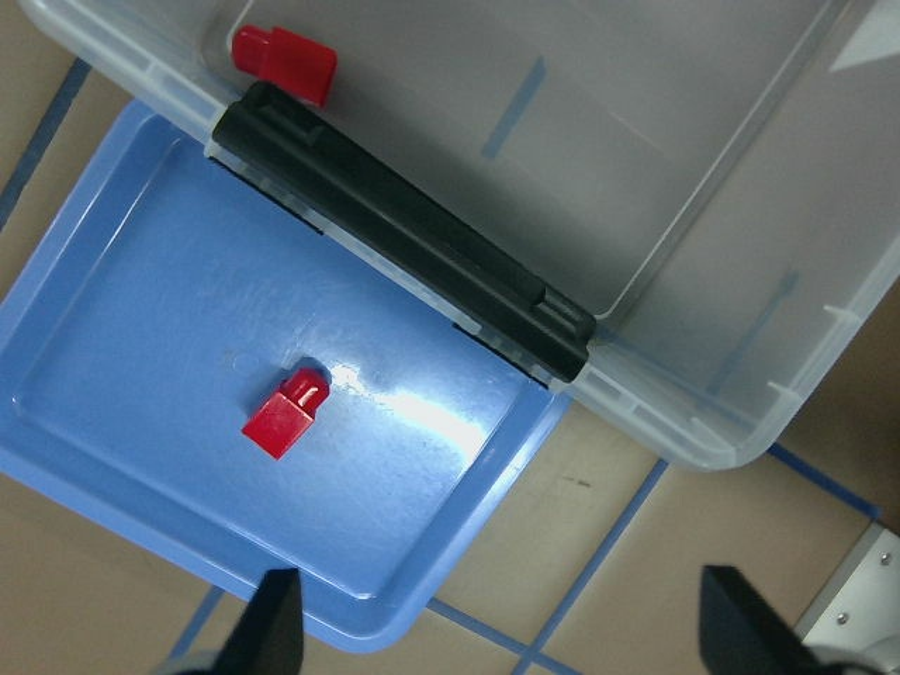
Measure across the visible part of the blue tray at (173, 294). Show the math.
Physical size ~ 33.3 cm
Edges: (32, 259), (457, 556)
Size in pixels = sqrt((457 - 32)**2 + (556 - 259)**2) = 518 px
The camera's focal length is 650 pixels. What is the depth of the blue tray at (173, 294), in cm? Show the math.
Depth = focal length * physical size / size in pixels = 650 * 33.3 / 518 = 41.8 cm
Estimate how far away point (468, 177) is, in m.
0.434
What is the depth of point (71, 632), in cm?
45.8
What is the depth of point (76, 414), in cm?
43.0
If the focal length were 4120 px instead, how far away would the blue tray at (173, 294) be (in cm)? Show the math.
Depth = focal length * physical size / size in pixels = 4120 * 33.3 / 518 = 264.9 cm
